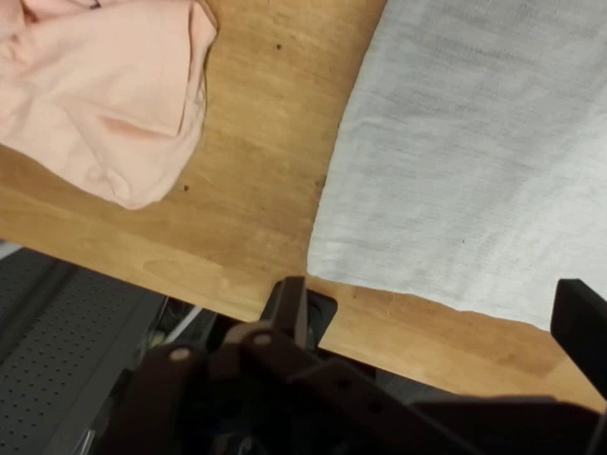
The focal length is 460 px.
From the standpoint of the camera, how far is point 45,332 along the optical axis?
114.8 cm

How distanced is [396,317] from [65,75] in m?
0.400

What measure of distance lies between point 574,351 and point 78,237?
51.3cm

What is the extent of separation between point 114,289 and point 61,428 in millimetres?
402

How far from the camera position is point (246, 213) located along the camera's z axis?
1.583ft

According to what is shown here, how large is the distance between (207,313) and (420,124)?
1.597 meters

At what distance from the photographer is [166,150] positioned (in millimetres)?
444

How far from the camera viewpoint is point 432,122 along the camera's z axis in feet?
1.323

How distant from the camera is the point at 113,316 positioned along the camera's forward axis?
129.5cm

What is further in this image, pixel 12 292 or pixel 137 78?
pixel 12 292

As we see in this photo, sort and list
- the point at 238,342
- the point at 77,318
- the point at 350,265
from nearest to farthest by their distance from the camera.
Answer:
1. the point at 238,342
2. the point at 350,265
3. the point at 77,318

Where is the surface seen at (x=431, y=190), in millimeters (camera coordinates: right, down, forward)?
(123, -35, 435)

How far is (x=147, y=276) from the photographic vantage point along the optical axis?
548 mm

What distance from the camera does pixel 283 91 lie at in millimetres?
411

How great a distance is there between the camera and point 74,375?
1128mm

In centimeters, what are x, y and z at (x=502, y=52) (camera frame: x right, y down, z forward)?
(16.2, -14.2, 36.5)

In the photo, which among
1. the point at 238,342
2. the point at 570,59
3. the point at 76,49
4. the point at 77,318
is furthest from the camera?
the point at 77,318

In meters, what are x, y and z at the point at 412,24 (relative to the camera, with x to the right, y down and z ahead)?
(0.088, -0.162, 0.366)

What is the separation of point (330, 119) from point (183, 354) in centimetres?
33.8

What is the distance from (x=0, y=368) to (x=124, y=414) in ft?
3.785

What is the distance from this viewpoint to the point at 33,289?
1159 millimetres

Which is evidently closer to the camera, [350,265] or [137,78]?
[137,78]
